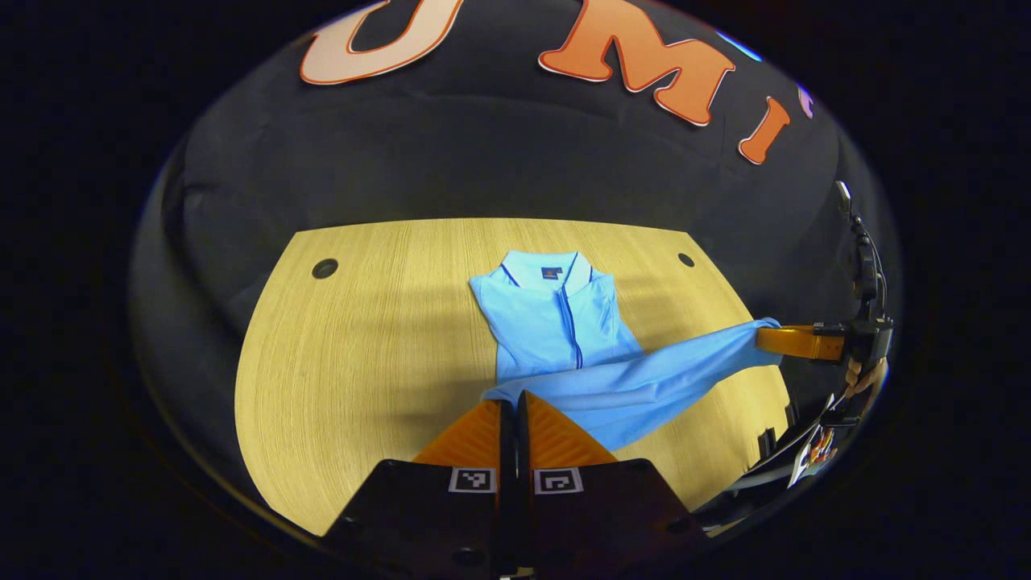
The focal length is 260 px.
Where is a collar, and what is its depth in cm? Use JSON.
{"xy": [524, 267], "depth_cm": 49.3}
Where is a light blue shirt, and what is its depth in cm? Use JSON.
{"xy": [574, 359], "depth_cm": 36.8}
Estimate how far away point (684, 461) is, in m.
0.256
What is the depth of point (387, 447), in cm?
24.2
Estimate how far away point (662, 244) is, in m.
0.668
